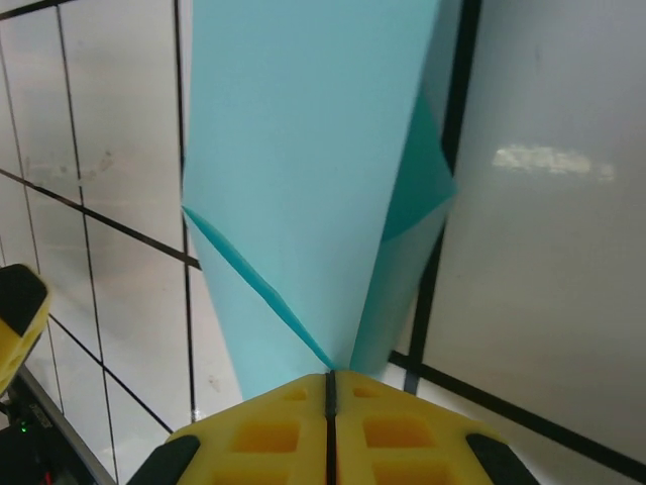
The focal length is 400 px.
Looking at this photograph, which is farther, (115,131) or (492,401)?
(115,131)

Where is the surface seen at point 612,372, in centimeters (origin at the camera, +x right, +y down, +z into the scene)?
(5.3, 2.3, 7.2)

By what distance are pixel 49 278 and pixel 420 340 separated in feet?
0.946

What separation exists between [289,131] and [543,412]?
87 millimetres

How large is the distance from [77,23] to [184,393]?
173 millimetres

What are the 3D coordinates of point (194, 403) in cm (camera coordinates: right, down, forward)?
(-5.8, 7.1, 17.9)

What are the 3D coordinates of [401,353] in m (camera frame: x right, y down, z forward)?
(0.020, 0.027, 0.101)

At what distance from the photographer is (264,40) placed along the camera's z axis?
0.104 meters

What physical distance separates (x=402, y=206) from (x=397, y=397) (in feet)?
0.132

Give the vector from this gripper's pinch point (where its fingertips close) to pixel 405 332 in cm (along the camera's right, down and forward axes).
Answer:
(1.8, -1.3, 0.6)

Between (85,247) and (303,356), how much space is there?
173mm

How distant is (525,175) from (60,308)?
313mm

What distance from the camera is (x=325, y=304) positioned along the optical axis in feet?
0.348

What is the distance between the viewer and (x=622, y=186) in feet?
0.215

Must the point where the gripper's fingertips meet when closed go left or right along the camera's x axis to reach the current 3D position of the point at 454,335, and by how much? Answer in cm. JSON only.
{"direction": "right", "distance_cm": 2.8}

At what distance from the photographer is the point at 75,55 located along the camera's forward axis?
0.184 m

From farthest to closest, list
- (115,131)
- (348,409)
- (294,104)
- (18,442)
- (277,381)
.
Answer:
1. (18,442)
2. (115,131)
3. (277,381)
4. (294,104)
5. (348,409)

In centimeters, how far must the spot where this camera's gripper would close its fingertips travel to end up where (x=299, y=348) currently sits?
2.6

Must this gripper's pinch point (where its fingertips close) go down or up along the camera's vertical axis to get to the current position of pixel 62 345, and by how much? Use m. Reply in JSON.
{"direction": "down", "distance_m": 0.040}

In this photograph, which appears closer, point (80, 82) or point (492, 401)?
point (492, 401)

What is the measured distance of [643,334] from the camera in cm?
6.8

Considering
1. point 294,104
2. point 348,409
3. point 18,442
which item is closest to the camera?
point 348,409

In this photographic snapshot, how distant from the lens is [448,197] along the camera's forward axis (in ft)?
0.276

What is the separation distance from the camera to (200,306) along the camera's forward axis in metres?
0.158

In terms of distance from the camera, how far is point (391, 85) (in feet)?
0.276

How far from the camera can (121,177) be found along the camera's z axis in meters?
0.179

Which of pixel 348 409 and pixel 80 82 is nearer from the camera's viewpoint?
pixel 348 409
